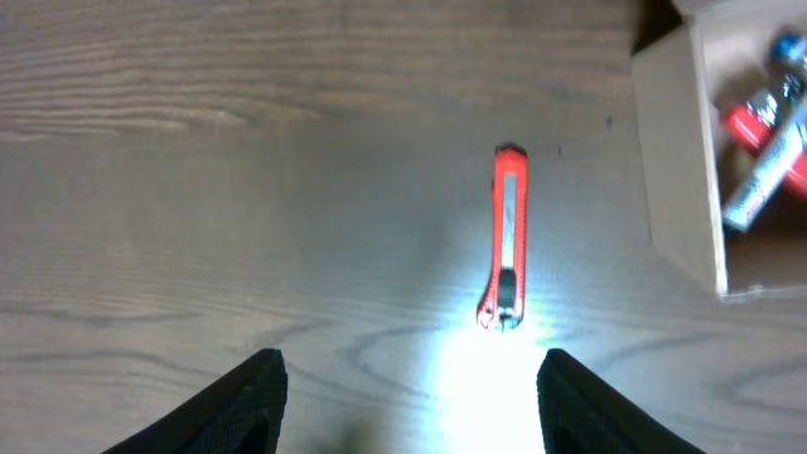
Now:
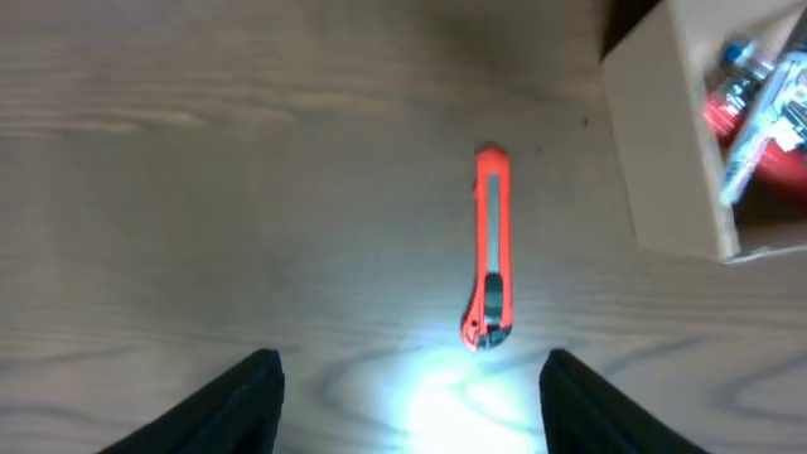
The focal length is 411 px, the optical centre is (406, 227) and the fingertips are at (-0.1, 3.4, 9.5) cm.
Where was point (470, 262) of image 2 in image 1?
[487, 256]
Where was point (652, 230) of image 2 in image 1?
[665, 238]
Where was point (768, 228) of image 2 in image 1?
[785, 248]
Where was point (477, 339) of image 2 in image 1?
[491, 325]
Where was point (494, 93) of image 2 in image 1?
[517, 93]
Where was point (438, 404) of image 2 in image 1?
[456, 374]
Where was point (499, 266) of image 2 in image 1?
[514, 262]
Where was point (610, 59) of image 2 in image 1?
[640, 61]
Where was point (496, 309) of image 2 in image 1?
[508, 301]
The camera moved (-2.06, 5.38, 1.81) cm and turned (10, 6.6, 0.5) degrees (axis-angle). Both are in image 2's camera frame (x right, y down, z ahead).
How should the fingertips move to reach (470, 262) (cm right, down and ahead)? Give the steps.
In image 1: (487, 256)
Lens distortion: small
With the camera's turn undone = (487, 256) rotated by (-10, -6.6, -0.5) degrees = (441, 328)
Shift in y = 328 − 262 = 66 px
Pixels from centre = 328 − 227 = 101 px
Depth = (focal length × move down − pixels from centre × move ahead) ÷ shift = (411 × 5.38 − 101 × 1.81) ÷ 66 = (2211.18 − 182.81) ÷ 66 = 2028.37 ÷ 66 = 30.7 cm
Right of the camera = (x − centre x) × depth ÷ focal length = (470 − 406) × 30.7 ÷ 411 = 4.8 cm
Down from the camera = (y − centre y) × depth ÷ focal length = (262 − 227) × 30.7 ÷ 411 = 2.6 cm
Offset = (right, down, depth) − fingertips = (4.8, 2.6, 30.7) − (-0.1, 3.4, 9.5) = (4.9, -0.8, 21.2) cm
Would closing now pinch that exact spot? no
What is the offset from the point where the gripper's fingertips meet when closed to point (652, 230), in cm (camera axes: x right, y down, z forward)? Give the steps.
In image 1: (665, 238)
Lens distortion: small
With the camera's turn undone = (665, 238) rotated by (-10, -6.6, -0.5) degrees = (608, 306)
Shift in y = 306 − 230 = 76 px
Pixels from centre = 306 − 227 = 79 px
Depth = (focal length × move down − pixels from centre × move ahead) ÷ shift = (411 × 5.38 − 79 × 1.81) ÷ 76 = (2211.18 − 142.99) ÷ 76 = 2068.19 ÷ 76 = 27.2 cm
Right of the camera ≈ 16.5 cm
Down from the camera ≈ 0.2 cm
Offset = (right, down, depth) − fingertips = (16.5, 0.2, 27.2) − (-0.1, 3.4, 9.5) = (16.6, -3.2, 17.7) cm
Would closing now pinch that exact spot? no
